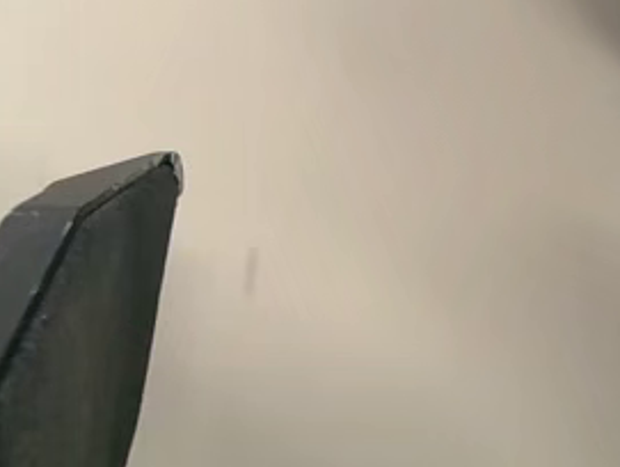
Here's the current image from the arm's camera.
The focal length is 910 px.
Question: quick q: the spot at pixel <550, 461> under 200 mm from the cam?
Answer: yes

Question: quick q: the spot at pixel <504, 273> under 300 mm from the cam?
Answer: yes

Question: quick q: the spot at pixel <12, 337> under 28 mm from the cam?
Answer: no

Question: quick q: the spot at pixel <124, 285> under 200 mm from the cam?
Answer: yes

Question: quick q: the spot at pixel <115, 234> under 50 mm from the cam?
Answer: no

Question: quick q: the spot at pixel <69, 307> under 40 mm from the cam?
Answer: no

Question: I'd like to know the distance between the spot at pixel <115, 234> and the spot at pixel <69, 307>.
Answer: The real-world distance between the spot at pixel <115, 234> and the spot at pixel <69, 307> is approximately 11 mm.

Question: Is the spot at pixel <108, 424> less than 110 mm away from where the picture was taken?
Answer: yes

